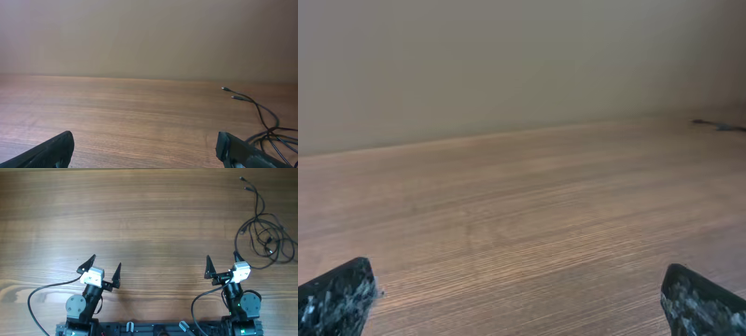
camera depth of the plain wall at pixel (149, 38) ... 23.0 in
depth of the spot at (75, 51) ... 25.9 in
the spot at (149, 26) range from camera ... 22.3 in
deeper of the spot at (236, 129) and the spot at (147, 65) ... the spot at (147, 65)
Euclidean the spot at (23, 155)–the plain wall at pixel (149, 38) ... 22.2 in
